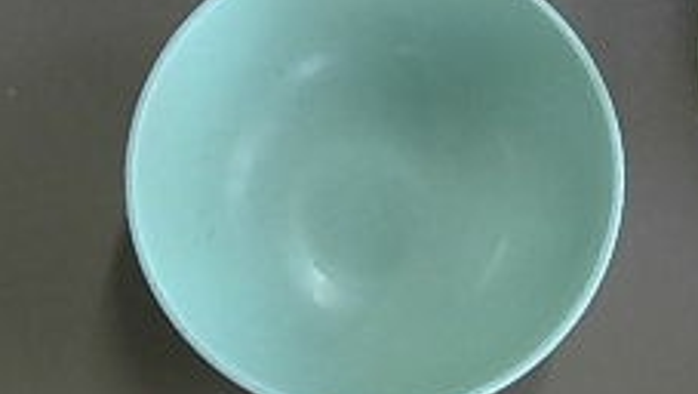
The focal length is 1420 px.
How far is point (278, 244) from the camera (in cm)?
42.2
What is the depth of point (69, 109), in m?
0.442
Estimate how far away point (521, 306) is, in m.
0.399
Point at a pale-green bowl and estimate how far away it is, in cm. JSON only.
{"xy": [379, 183], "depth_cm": 42.9}
